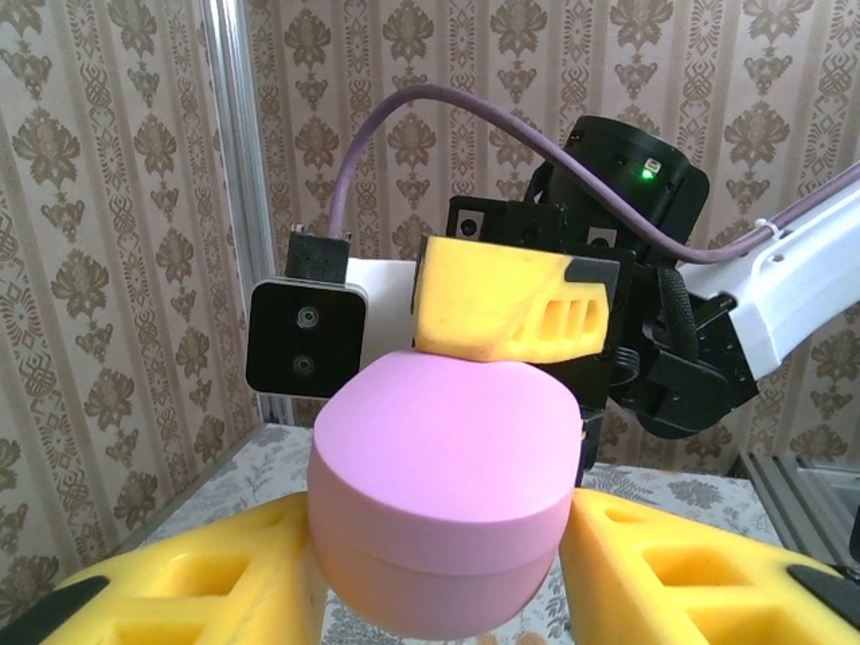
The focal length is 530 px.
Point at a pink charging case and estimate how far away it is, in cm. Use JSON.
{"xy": [446, 457], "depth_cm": 7.1}
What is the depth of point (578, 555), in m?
0.077
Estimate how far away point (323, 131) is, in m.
0.737
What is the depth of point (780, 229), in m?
0.281
